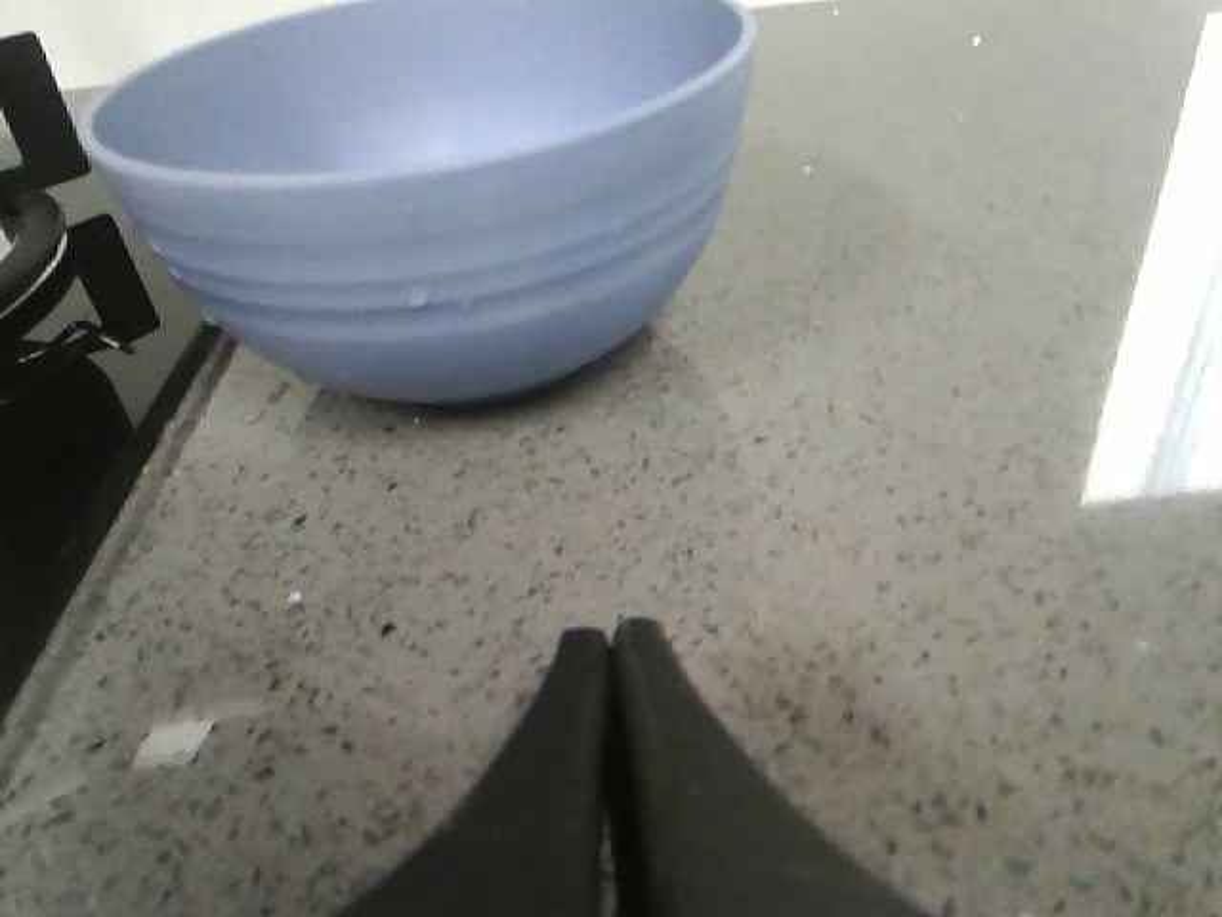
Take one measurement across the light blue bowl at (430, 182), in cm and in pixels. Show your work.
True size ≈ 12.0 cm
Edges: (121, 202), (722, 202)
Size in pixels = 722 − 121 = 601 px
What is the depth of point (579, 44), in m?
0.268
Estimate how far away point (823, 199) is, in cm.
30.9
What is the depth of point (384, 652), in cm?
17.0
